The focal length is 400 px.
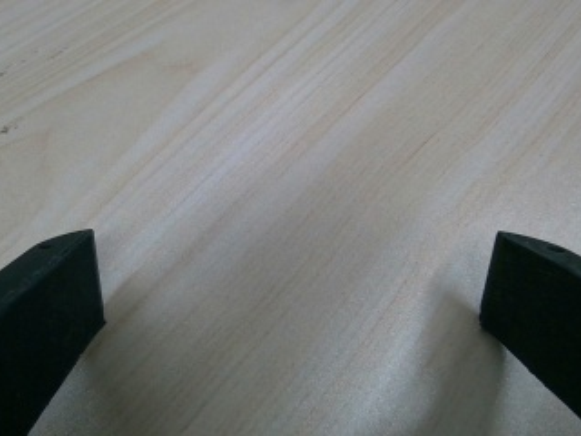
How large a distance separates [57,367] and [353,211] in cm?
8.1

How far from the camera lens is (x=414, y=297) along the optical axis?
105 mm

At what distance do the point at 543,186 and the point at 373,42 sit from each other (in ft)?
0.246

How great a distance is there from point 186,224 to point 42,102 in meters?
0.068

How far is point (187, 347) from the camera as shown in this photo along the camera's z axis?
9.4 centimetres

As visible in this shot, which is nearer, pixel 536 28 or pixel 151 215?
pixel 151 215

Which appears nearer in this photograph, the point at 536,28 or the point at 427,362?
the point at 427,362

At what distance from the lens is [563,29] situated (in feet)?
0.516

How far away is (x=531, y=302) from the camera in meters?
0.079

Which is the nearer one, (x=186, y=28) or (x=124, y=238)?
(x=124, y=238)

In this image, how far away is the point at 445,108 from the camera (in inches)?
5.33

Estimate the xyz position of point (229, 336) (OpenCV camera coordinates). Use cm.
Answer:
(-1.5, 2.9, 9.6)

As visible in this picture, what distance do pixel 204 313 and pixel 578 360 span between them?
0.247 feet

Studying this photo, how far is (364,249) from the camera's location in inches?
4.32

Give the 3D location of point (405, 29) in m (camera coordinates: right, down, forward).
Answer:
(0.043, -0.071, 0.152)

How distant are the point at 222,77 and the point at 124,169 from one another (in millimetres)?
47

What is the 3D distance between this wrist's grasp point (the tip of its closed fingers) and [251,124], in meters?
0.041

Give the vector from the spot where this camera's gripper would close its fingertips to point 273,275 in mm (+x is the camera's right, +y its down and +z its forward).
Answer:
(-4, 8, -10)

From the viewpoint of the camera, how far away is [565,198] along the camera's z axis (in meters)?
0.122

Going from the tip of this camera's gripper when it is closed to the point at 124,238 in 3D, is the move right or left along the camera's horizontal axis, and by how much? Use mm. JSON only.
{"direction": "left", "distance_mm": 45}

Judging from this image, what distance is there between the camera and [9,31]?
137 millimetres

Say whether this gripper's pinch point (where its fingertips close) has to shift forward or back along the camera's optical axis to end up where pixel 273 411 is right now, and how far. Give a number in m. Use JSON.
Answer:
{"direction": "back", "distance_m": 0.024}

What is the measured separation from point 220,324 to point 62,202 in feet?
0.191

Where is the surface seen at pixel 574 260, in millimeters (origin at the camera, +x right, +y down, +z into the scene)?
(51, 8, 75)

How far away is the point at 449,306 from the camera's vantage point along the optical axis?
0.342 feet

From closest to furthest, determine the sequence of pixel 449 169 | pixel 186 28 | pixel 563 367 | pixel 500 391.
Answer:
1. pixel 563 367
2. pixel 500 391
3. pixel 449 169
4. pixel 186 28

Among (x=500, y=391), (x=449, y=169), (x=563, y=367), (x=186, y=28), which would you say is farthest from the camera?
(x=186, y=28)
